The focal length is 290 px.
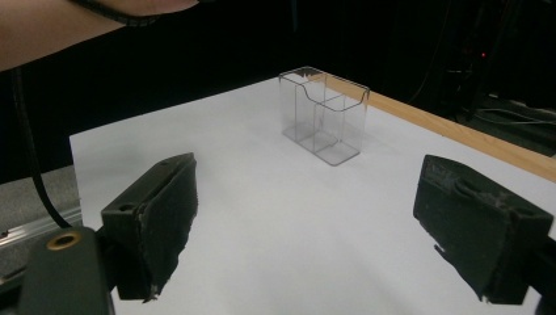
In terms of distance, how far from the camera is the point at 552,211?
1.040ft

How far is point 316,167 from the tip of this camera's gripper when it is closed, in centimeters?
29.7

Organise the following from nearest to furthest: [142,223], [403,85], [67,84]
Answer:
[142,223] < [67,84] < [403,85]

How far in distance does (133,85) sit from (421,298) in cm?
119.3

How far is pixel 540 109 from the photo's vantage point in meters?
1.80

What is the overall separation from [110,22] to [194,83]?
925 mm

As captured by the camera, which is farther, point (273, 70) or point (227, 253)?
point (273, 70)

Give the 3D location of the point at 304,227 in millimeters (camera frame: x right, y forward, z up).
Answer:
(30, 318, -79)

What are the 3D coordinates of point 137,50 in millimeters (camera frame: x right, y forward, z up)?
(-528, 1065, 401)

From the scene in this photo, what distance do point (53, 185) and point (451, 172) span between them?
182.3 cm

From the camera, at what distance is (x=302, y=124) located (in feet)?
1.40

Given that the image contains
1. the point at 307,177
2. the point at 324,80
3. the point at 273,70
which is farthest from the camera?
the point at 273,70

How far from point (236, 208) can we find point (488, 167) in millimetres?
344

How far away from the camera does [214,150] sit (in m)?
0.45

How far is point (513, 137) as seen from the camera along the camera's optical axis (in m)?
1.60

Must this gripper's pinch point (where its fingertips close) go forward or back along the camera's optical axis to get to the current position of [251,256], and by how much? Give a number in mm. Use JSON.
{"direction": "forward", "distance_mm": 178}

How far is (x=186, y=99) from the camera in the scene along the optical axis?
1.25 metres

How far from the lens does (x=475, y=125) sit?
5.604 feet

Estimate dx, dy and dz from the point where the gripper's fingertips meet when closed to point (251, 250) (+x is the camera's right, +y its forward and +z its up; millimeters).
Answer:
(-36, 184, -90)

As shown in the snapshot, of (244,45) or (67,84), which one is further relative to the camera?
(244,45)

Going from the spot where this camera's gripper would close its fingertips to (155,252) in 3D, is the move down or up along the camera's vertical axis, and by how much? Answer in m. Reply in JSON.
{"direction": "down", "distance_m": 0.017}

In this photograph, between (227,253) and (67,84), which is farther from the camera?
(67,84)

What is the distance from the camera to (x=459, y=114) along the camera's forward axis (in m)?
1.76

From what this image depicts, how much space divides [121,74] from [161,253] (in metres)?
1.21

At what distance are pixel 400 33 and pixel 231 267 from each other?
1.46 meters

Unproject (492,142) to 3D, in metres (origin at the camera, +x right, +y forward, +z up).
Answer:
(0.349, 0.460, 0.024)

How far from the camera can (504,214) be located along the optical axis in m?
0.06
